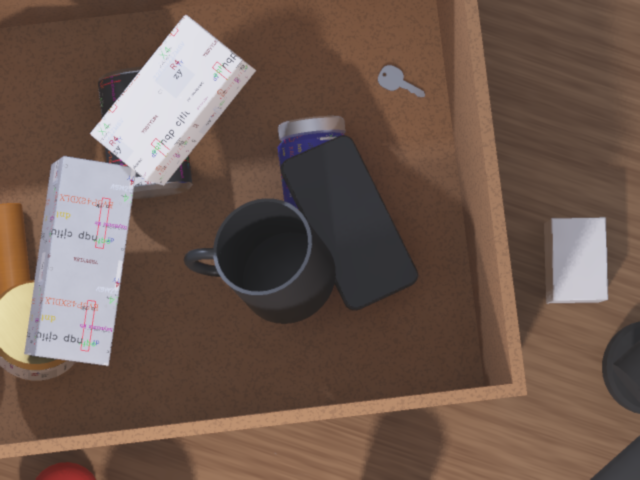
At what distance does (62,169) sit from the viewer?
168.4 cm

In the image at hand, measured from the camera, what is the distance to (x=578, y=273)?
5.970ft

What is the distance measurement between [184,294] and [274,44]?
0.24 meters

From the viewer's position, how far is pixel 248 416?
1.63 m

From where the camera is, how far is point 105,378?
185.0 cm

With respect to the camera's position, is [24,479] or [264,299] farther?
[24,479]

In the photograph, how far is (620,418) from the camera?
6.106ft

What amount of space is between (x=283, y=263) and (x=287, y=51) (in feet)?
0.71

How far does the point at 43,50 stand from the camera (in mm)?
1872

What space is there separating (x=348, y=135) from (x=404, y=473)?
313 mm

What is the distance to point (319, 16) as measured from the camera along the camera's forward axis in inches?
74.07

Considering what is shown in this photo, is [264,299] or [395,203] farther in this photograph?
[395,203]

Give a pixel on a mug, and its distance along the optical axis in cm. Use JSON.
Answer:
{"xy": [270, 261], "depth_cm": 178.4}

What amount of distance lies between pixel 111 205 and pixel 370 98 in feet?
1.00

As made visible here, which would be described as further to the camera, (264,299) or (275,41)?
(275,41)

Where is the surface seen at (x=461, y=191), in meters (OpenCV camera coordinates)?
(0.129, -0.044, 1.860)

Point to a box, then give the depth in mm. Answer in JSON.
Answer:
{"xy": [575, 260], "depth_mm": 1821}

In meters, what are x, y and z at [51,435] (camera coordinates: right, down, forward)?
(-0.243, 0.177, 1.844)

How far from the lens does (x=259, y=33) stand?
6.164 feet
